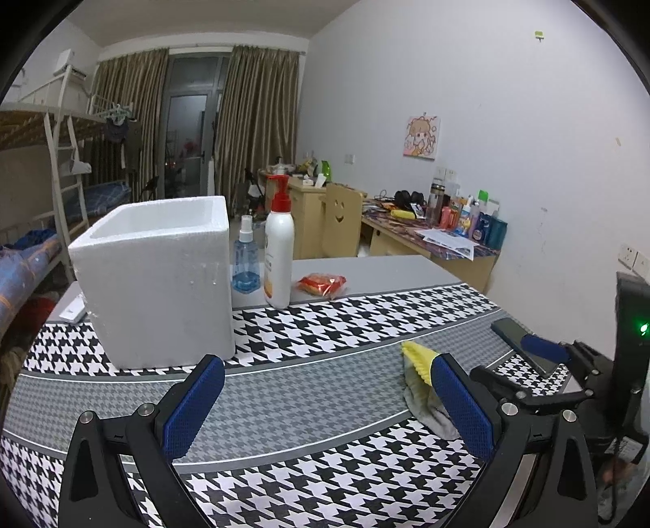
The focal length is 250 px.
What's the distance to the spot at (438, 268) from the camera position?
64.2 cm
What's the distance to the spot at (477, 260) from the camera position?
95.2 cm
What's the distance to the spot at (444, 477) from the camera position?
16.6 cm
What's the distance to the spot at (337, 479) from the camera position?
16.7 cm
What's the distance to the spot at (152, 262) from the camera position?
18.5 cm
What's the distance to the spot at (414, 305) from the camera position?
44.8 cm
